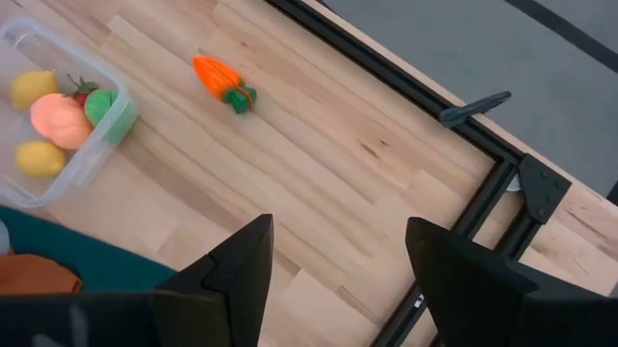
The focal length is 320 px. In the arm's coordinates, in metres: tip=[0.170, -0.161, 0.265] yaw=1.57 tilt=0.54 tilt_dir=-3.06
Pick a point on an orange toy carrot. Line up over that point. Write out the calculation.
Orange toy carrot: at (222, 80)
Spot straight below the gripper: (325, 232)
Error right in the image ≈ -0.121 m
Error up in the image ≈ 0.177 m
Image right, in the arm's axes = (cos(yaw), sin(yaw)) = (cos(1.57), sin(1.57)) = (0.001, 1.000)
Image up, in the arm's axes = (-sin(yaw), cos(yaw)) = (-1.000, 0.001)
Move = error right × image right + error up × image up = -0.121 × (0.001, 1.000) + 0.177 × (-1.000, 0.001) = (-0.177, -0.121) m
New position = tip + move = (0.170, -0.161) + (-0.177, -0.121) = (-0.007, -0.282) m
Length of the move = √((-0.177)² + (-0.121)²) = 0.214 m
Lined up before the move (within 0.02 m)? 0.214 ≥ 0.02, so no
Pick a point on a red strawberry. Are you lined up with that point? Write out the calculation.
Red strawberry: at (87, 87)
Spot straight below the gripper: (325, 232)
Error right in the image ≈ -0.287 m
Error up in the image ≈ 0.172 m
Image right, in the arm's axes = (cos(yaw), sin(yaw)) = (cos(1.57), sin(1.57)) = (0.001, 1.000)
Image up, in the arm's axes = (-sin(yaw), cos(yaw)) = (-1.000, 0.001)
Move = error right × image right + error up × image up = -0.287 × (0.001, 1.000) + 0.172 × (-1.000, 0.001) = (-0.172, -0.287) m
New position = tip + move = (0.170, -0.161) + (-0.172, -0.287) = (-0.002, -0.448) m
Length of the move = √((-0.172)² + (-0.287)²) = 0.335 m
Lined up (within 0.02 m)? 0.335 ≥ 0.02, so no
